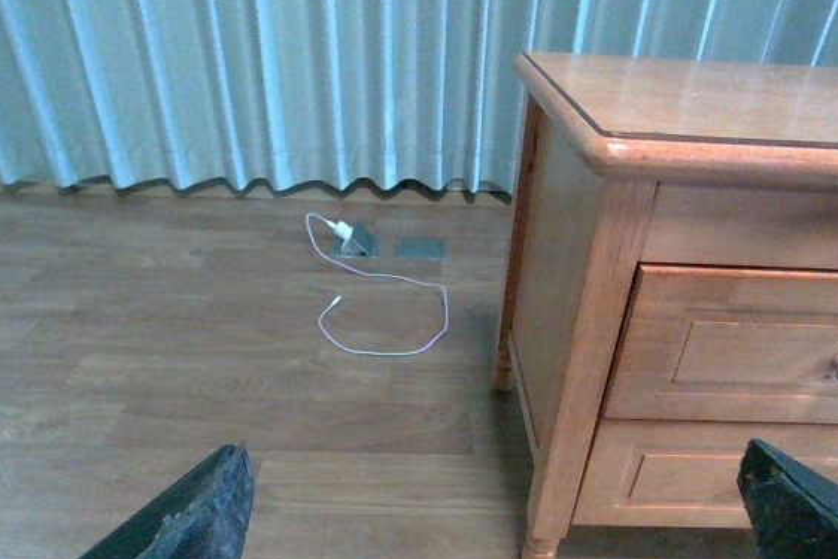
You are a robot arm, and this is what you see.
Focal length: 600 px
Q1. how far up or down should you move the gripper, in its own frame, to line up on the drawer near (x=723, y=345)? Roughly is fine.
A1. It's 17 centimeters down in the gripper's frame.

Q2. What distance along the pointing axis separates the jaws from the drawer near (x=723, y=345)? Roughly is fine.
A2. Approximately 34 centimeters.

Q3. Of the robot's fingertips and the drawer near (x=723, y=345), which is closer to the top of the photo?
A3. The drawer near (x=723, y=345) is closer to the top edge than the robot's fingertips.

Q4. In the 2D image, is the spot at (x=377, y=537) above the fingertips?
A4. No.

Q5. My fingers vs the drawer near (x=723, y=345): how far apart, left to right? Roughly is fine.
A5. About 23 centimeters right.

